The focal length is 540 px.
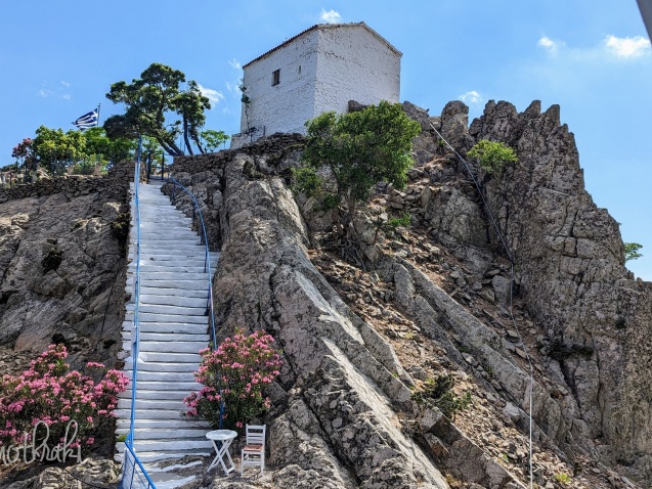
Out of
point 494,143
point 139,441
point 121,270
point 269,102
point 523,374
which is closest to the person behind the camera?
point 139,441

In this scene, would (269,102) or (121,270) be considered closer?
(121,270)

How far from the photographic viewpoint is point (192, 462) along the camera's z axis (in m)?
10.3

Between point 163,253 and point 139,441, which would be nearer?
point 139,441

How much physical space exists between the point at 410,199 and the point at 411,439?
457 inches

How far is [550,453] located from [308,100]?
19130 mm

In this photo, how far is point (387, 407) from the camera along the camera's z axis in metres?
11.5

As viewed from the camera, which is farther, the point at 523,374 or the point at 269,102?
the point at 269,102

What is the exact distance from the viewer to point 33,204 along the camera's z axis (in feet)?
76.6

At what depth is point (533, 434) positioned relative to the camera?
13296 millimetres

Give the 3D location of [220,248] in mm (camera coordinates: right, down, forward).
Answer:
(-3540, 119, 17992)

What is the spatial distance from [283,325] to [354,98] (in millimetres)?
17943

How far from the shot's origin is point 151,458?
10361 millimetres

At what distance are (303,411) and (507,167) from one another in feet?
46.9

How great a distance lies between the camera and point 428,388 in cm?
1274

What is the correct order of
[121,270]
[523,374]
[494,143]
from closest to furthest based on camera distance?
[523,374], [121,270], [494,143]

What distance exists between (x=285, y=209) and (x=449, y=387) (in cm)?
771

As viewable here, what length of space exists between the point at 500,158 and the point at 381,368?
37.6 ft

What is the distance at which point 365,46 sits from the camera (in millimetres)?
28584

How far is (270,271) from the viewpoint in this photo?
14096 mm

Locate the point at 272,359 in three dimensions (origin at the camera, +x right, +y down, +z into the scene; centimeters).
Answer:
(-117, 252, 1175)

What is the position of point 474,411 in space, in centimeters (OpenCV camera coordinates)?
(354, 399, 1288)

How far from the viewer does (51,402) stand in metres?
10.6
